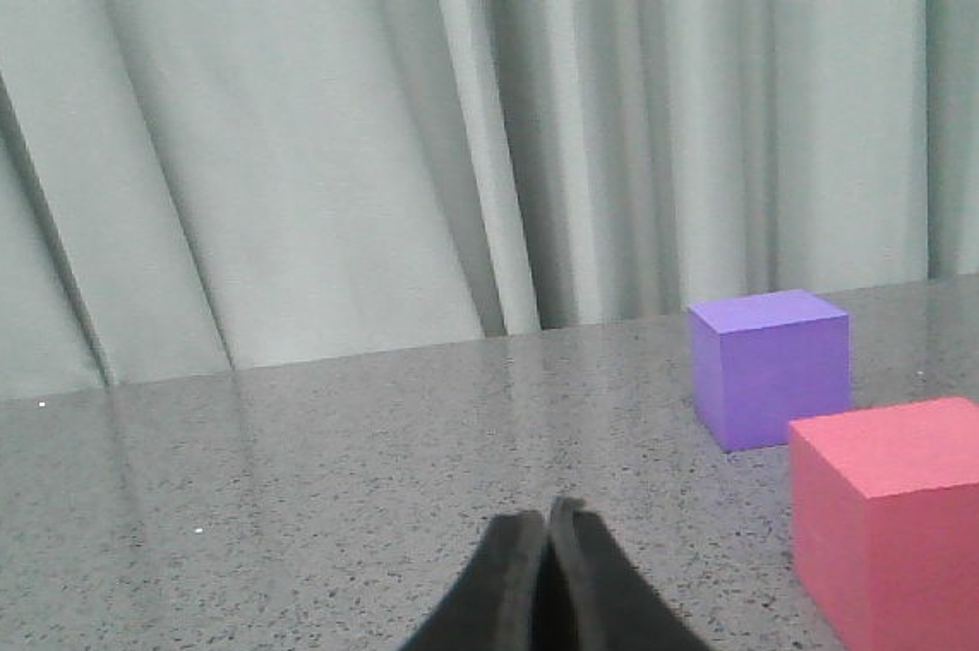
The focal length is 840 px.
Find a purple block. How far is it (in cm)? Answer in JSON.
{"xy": [768, 352], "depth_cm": 38.5}
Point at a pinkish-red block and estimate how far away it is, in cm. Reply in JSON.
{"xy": [936, 514], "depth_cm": 22.7}
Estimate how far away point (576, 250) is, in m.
0.66
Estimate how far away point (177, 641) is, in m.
0.30
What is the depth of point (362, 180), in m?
0.62
